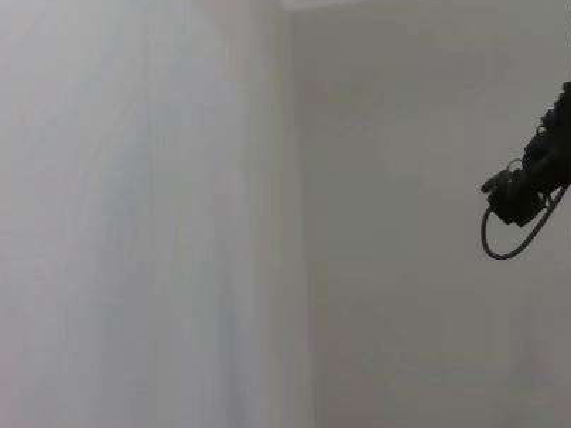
In this image, the depth of pixel (177, 245) is roughly 1.06 m.
As the crow flies, pixel (177, 245) to pixel (174, 335) is 0.12 m.
Seen from the camera, pixel (385, 415) lies at a depth of 1.60 m.
Relative to the camera, pixel (502, 367) sits at a depth of 1.58 m.
The distance from the camera to pixel (407, 185) is 1.71 m.
The distance from the camera to pixel (174, 335) comes out to 1.02 m.
Looking through the camera, pixel (218, 373) is about 1.14 m away.
Along the camera's viewing axis, pixel (245, 14) is 1.50 m out.
